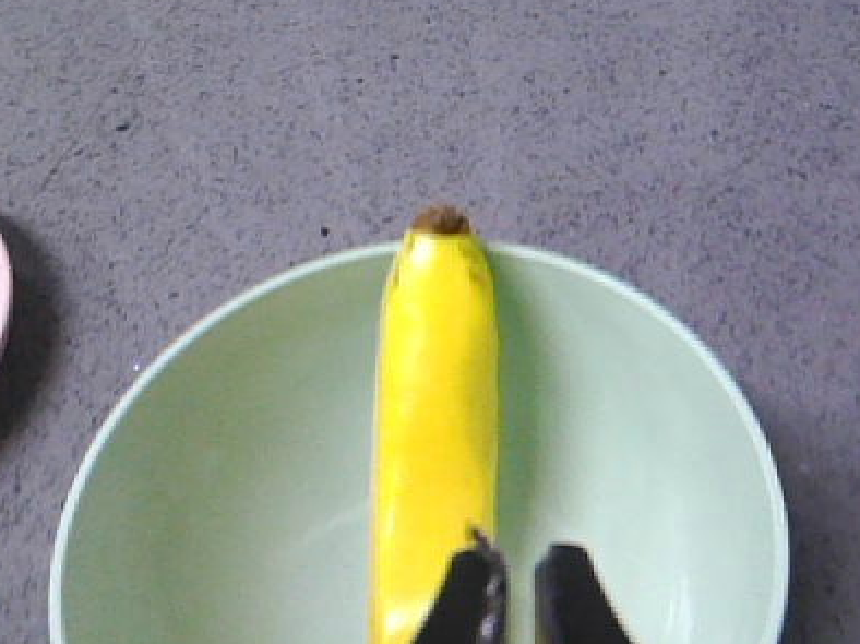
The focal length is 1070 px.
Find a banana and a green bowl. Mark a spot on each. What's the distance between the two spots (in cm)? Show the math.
Banana: pixel (439, 339), depth: about 32.0 cm
Green bowl: pixel (210, 553), depth: about 33.7 cm
Gap across the image: about 9.9 cm
Depth gap = 33.7 - 32.0 = 1.7 cm
Distance = sqrt(gap across the image^2 + depth gap^2) = sqrt(9.9^2 + 1.7^2) = 10.0 cm
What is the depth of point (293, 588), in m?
0.352
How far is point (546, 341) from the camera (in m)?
0.355
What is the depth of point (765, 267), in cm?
45.4
